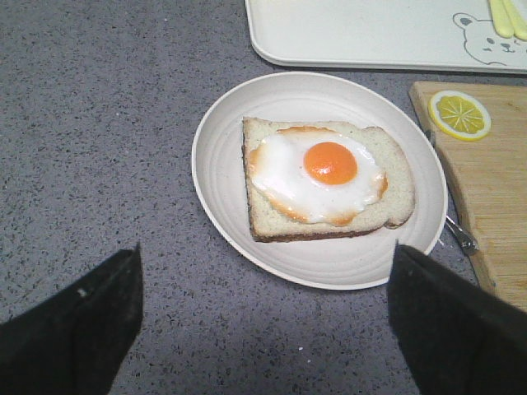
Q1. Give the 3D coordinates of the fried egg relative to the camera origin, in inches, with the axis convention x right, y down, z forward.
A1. (1.6, -0.1, 12.0)

